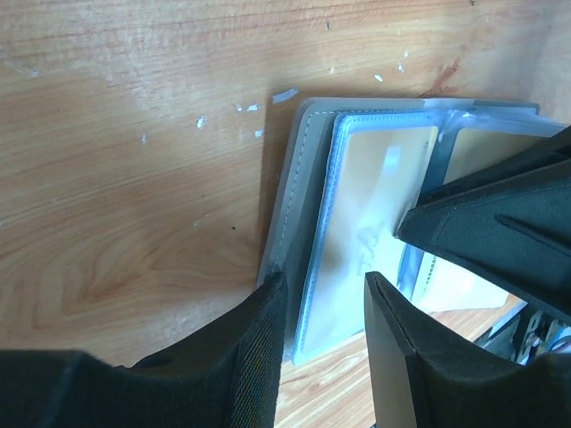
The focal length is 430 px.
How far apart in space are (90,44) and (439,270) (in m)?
0.161

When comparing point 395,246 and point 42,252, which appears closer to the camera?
point 42,252

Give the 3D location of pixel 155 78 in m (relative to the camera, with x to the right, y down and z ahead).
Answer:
(-0.030, -0.031, 0.103)

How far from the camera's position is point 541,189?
14.5 cm

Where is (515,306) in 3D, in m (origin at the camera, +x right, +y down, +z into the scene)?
(0.188, 0.076, 0.334)

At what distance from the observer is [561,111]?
0.240 m

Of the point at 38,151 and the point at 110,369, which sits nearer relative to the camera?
the point at 110,369

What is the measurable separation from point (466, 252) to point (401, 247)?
2.6 centimetres

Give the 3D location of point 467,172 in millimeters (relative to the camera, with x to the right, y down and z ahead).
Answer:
(76, -17, 174)

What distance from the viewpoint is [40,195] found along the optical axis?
0.099m

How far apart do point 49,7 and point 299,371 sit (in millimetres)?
156

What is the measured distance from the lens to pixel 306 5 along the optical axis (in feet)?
0.386

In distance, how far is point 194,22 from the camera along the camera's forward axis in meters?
0.103

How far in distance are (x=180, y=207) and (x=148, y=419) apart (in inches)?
3.15

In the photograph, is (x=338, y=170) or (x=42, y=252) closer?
(x=42, y=252)

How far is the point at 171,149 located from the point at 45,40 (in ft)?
0.114

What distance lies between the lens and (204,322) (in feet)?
0.467

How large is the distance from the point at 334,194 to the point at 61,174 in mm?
78

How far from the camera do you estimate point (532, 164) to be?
159 millimetres

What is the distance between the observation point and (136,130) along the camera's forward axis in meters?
0.105

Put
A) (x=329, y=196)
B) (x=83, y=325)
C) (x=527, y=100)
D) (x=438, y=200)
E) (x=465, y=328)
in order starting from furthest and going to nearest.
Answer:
(x=465, y=328) > (x=527, y=100) > (x=438, y=200) > (x=329, y=196) > (x=83, y=325)

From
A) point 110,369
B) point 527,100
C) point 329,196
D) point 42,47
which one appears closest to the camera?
point 110,369

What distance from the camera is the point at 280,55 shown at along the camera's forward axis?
11.9cm
